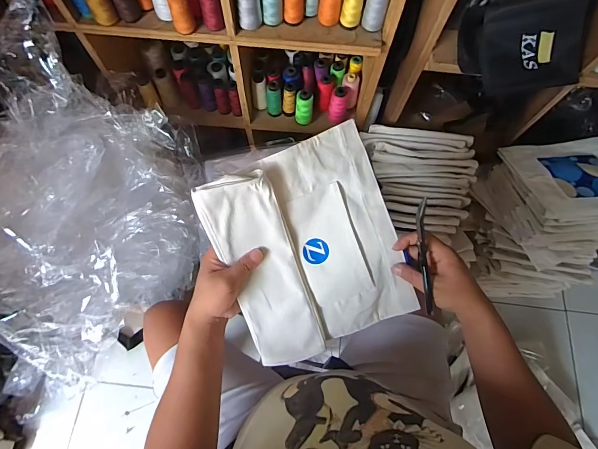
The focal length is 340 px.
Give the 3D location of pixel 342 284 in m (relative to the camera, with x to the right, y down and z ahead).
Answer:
(0.062, 0.084, 0.489)

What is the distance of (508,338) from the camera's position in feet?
1.42

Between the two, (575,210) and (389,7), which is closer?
(389,7)

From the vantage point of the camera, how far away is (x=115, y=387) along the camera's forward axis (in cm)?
109.0

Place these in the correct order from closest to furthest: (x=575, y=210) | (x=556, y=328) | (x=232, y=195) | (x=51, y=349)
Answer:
(x=232, y=195)
(x=51, y=349)
(x=575, y=210)
(x=556, y=328)

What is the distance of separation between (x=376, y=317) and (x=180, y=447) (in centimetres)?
30.5

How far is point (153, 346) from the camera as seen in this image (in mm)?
712

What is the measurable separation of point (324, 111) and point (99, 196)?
65.0 centimetres

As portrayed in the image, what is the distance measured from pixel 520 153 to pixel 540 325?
1.992 feet

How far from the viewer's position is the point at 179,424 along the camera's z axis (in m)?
0.43

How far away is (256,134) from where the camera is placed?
42.93 inches

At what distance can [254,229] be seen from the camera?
1.492ft

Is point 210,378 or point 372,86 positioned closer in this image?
point 210,378

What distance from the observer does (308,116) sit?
100.5cm

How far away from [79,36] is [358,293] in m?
0.83

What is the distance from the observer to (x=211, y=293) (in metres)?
0.45

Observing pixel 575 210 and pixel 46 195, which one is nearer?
pixel 46 195

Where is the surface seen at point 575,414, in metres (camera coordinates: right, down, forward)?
(0.849, 0.584, 1.058)

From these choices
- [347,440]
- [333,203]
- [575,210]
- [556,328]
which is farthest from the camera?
[556,328]

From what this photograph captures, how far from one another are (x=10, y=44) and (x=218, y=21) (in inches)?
15.24

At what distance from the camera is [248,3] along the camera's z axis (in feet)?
2.31

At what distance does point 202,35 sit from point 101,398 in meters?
1.10

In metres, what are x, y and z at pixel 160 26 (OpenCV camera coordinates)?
(-0.305, -0.436, 0.757)
